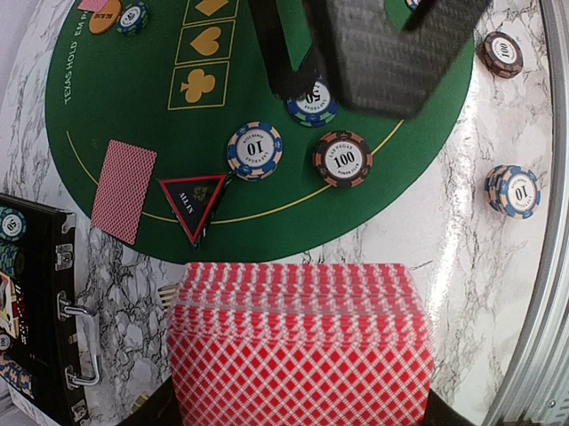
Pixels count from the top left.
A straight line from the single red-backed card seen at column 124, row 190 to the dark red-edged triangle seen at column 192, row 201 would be 8.2 centimeters long.
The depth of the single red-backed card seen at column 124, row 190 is 25.1 centimeters.
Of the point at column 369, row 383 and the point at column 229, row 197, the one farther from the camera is the point at column 229, row 197.
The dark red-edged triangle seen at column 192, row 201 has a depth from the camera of 23.0 centimeters.
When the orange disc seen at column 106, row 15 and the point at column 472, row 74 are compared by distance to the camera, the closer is the point at column 472, row 74.
